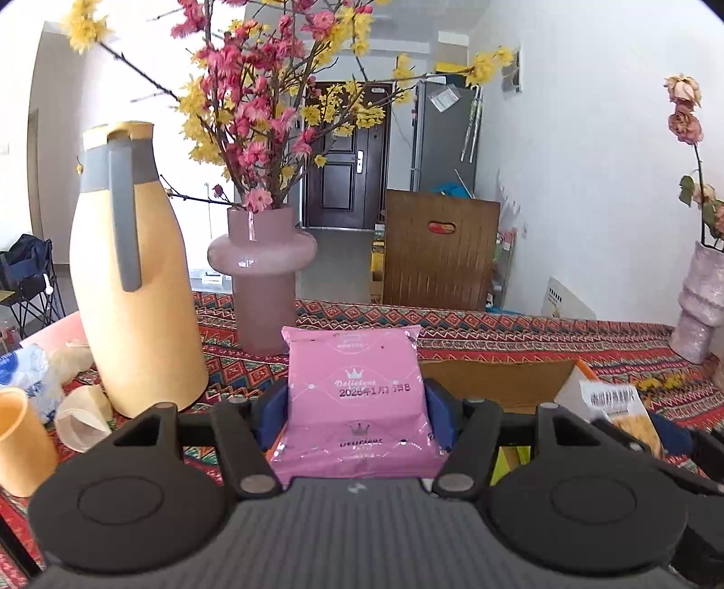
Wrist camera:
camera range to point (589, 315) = 108.4 centimetres.
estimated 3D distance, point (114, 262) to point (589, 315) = 139.4 centimetres.
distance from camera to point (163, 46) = 200.1 centimetres.
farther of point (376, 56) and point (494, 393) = Point (376, 56).
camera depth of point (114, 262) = 24.3 centimetres.
